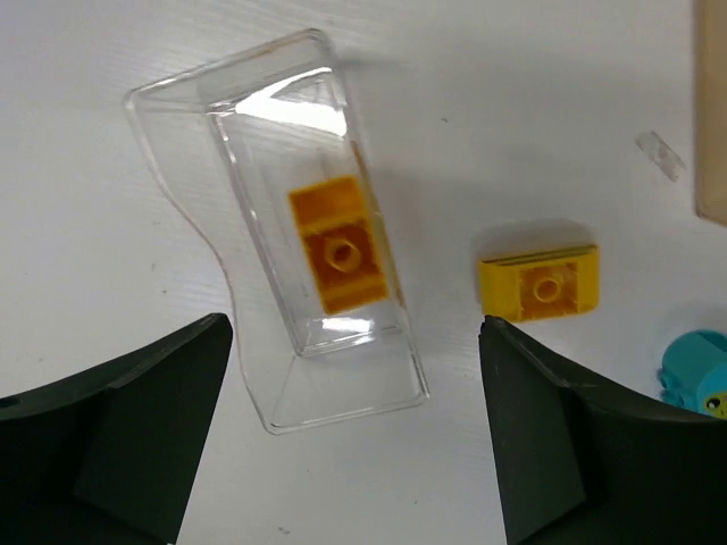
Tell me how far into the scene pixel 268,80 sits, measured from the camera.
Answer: Close to 0.218 m.
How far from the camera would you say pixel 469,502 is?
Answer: About 0.305 m from the camera.
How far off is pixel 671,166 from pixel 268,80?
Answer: It's about 0.207 m.
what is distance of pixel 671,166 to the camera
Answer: 0.223 m.
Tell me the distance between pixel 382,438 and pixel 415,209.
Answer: Somewhere around 0.151 m.
